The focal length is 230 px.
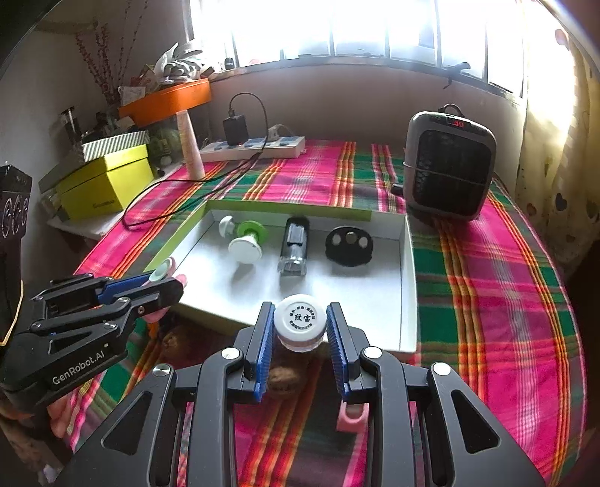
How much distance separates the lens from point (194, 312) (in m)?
0.17

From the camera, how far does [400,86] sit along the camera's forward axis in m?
0.42

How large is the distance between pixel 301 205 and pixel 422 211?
0.16 m

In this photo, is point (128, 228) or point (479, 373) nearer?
point (479, 373)

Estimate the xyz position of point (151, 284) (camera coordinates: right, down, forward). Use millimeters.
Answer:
(-96, 22, 128)

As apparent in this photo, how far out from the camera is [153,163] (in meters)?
0.53

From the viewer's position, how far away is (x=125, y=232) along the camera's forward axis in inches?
12.58

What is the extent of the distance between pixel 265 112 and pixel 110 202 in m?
0.47

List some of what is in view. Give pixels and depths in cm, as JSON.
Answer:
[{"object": "shallow white tray", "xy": [407, 292], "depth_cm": 17.3}, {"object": "small white-lidded jar", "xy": [300, 322], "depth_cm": 10.8}, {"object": "shallow white box", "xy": [407, 262], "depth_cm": 18.8}, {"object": "grey heater", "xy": [448, 165], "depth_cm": 21.3}]

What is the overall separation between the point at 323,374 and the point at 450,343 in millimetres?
110

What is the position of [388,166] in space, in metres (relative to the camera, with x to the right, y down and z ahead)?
(0.169, -0.160, 0.389)

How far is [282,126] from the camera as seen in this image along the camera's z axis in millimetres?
489

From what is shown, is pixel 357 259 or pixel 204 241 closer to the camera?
pixel 357 259

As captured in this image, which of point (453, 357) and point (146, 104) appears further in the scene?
point (146, 104)

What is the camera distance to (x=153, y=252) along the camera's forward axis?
0.886 ft

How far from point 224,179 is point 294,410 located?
388mm

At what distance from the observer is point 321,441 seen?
0.11 metres

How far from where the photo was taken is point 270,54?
47.9 cm
